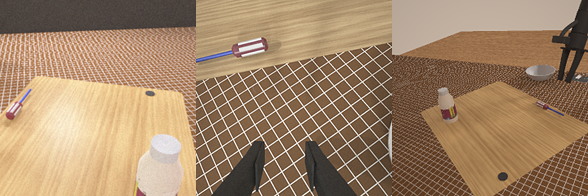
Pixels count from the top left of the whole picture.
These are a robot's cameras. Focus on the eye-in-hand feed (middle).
Q1. Which way must you shift to be aligned with the screwdriver: left or right?
A1. My answer: left.

Q2. how far forward must the claw go to be level with the screwdriver
Use inches.
A2. Roughly 3.0 inches ahead of the tips.

Q3. To have my jaws aim straight at the screwdriver, which way in my camera view: up or down?
A3. Should be up.

